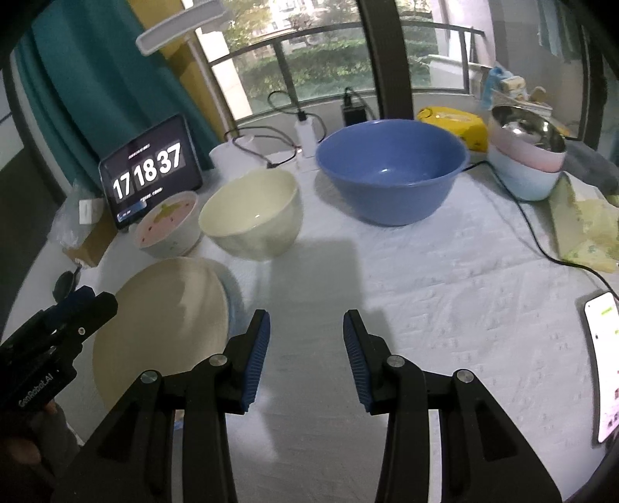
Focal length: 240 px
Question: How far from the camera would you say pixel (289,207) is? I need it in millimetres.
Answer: 228mm

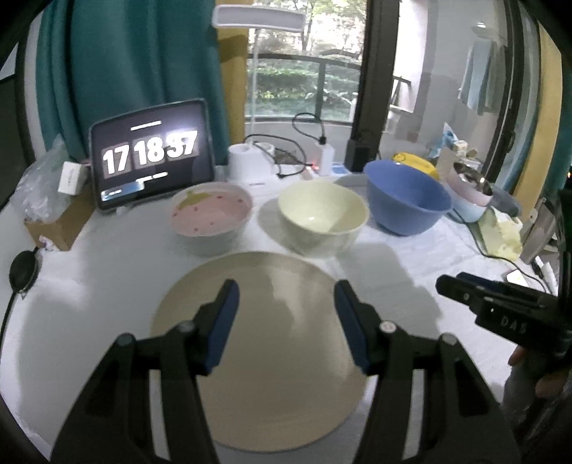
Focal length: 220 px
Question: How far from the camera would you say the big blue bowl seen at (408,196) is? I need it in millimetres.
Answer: 384mm

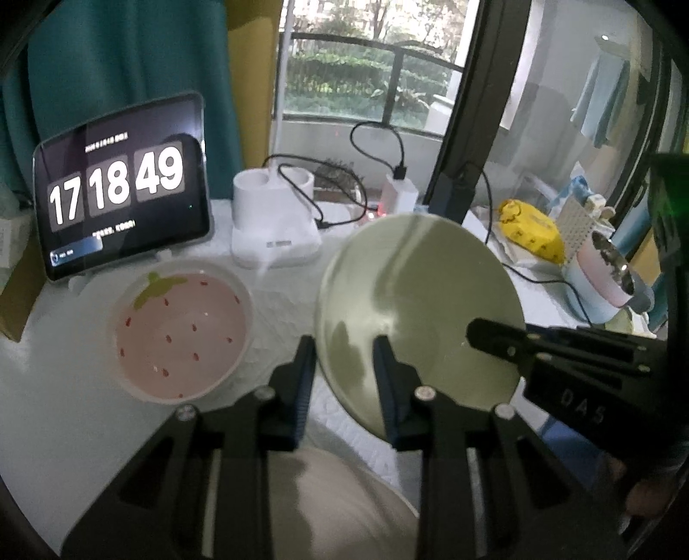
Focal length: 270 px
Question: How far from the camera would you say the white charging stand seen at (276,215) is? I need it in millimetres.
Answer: 282mm

